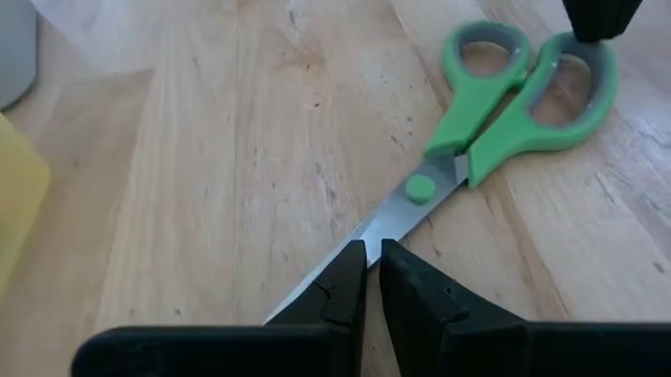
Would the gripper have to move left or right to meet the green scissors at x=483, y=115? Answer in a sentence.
To reach the green scissors at x=483, y=115, the hand has to go right.
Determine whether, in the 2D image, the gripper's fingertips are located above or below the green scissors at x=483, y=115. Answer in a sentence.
In the 2D image, the gripper's fingertips are below the green scissors at x=483, y=115.
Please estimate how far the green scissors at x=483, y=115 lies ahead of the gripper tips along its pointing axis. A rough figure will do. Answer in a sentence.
For the fingertips to be even with the green scissors at x=483, y=115, the arm must advance 1 in.
